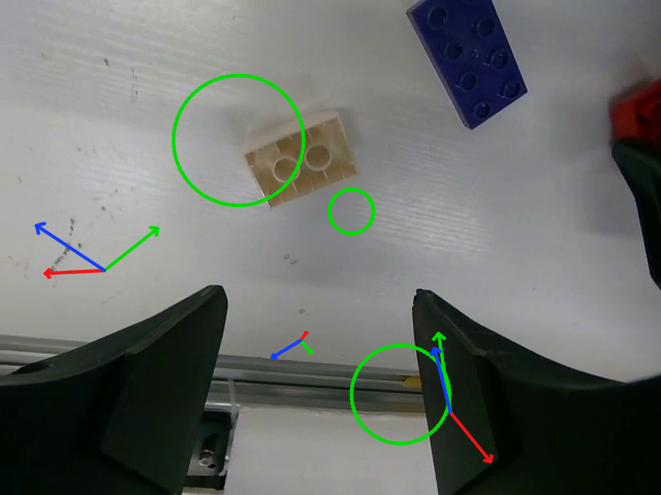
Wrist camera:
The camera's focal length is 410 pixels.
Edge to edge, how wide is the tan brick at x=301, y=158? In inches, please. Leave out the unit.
1.8
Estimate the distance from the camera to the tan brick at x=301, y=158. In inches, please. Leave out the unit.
7.3
